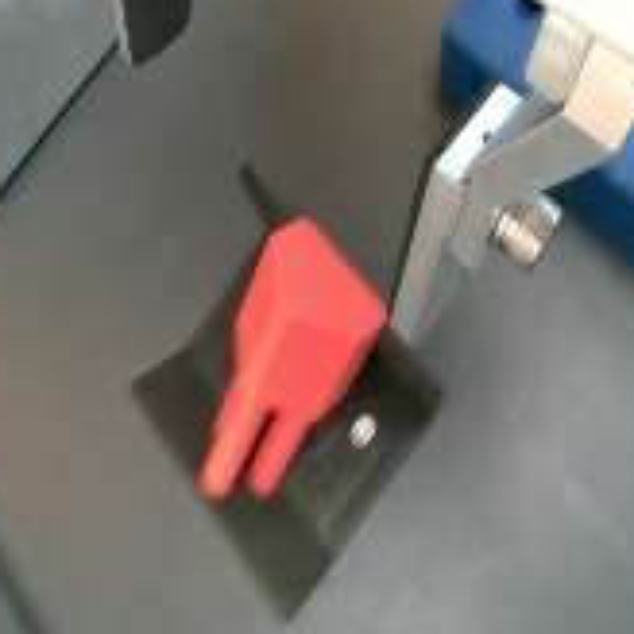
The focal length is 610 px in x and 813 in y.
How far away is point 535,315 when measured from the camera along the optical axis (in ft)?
1.079

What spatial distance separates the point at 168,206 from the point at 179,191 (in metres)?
0.010

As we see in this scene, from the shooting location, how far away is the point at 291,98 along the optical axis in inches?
14.42

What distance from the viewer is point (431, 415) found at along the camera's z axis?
295 mm

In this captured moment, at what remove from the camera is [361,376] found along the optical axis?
1.074 ft

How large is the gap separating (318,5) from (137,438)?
0.749 feet

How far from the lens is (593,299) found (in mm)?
327

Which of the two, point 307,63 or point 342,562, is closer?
point 342,562

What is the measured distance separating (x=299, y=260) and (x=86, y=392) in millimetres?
171

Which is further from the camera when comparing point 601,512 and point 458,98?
point 458,98

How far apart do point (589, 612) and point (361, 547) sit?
4.21 inches

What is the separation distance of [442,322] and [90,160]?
233 millimetres

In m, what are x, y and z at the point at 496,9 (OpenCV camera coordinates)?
(0.089, -0.115, 0.304)

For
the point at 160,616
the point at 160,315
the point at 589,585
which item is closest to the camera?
the point at 589,585

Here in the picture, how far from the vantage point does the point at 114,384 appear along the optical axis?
35.4cm

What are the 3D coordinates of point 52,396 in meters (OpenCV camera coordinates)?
(-0.163, 0.037, 0.358)

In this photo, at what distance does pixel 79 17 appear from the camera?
37.0cm

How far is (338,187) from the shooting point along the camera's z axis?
35.4 centimetres

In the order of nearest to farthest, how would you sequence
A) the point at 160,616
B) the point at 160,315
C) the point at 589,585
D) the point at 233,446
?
the point at 233,446, the point at 589,585, the point at 160,616, the point at 160,315

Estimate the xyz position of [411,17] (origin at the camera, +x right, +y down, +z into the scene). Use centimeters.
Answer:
(5.7, -13.6, 36.4)

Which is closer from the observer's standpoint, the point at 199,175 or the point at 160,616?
the point at 160,616

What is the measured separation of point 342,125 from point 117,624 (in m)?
0.250

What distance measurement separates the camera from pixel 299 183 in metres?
0.357
